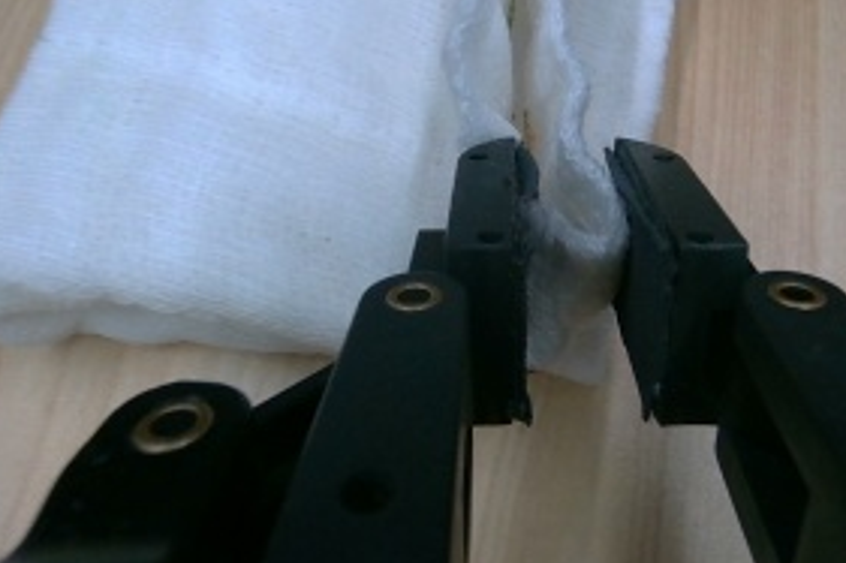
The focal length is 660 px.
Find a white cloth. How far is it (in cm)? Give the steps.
Pixel: (269, 70)
Endpoints: (21, 78), (652, 118)
Size in pixels = √((652 − 21)² + (118 − 78)²) = 632 px
True size ≈ 12.4 cm
Depth = focal length × true size / size in pixels = 660 × 12.4 / 632 = 12.9 cm
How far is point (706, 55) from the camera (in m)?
0.153
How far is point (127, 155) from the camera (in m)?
0.120
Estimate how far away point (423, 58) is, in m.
0.128
